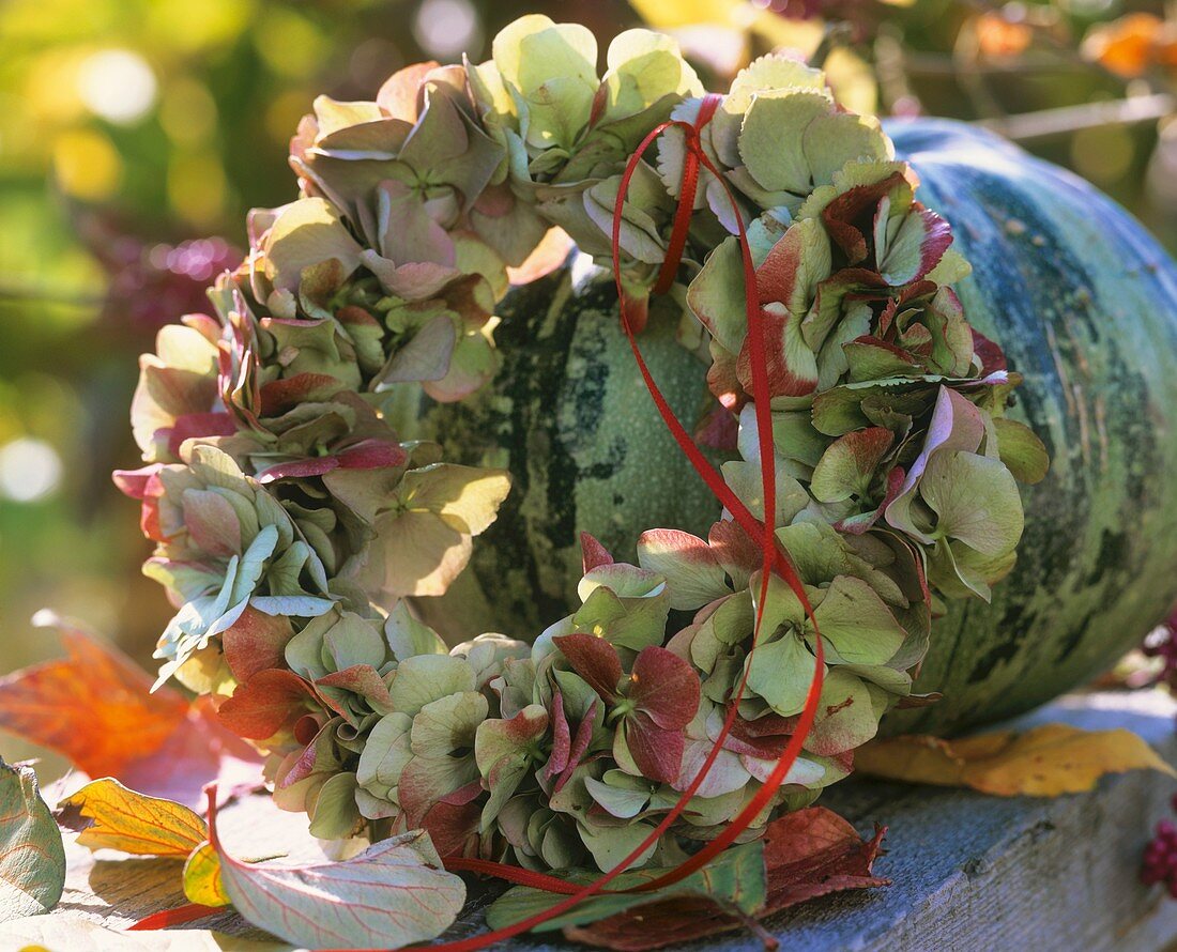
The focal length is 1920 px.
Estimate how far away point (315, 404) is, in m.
0.55
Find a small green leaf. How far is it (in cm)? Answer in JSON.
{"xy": [707, 883], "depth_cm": 49.1}
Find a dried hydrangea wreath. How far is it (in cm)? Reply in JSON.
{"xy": [407, 518], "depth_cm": 57.4}
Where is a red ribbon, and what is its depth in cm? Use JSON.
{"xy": [733, 507], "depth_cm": 50.5}
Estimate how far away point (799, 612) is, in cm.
50.8
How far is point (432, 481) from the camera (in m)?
0.57
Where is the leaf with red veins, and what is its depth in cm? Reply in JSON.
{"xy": [348, 894], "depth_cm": 48.8}
